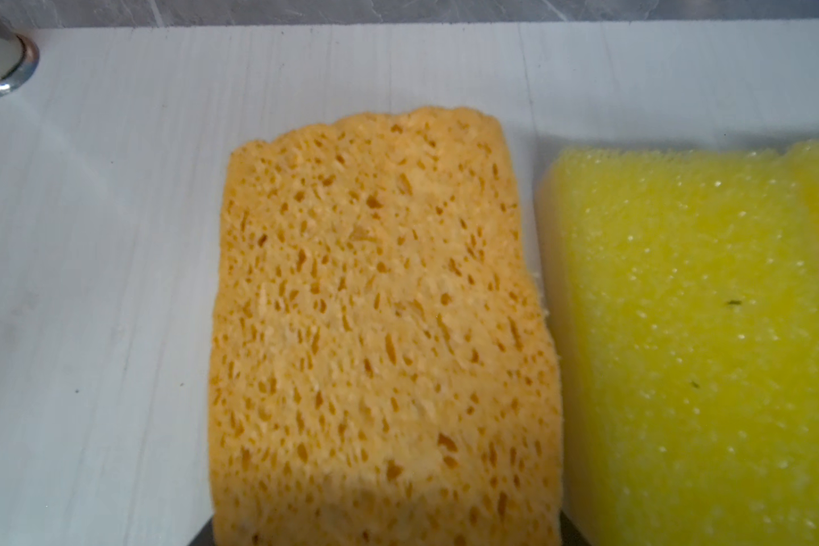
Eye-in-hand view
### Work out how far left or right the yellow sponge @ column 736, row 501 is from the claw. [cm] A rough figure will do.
right 8 centimetres

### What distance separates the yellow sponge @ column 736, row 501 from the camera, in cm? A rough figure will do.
9 centimetres

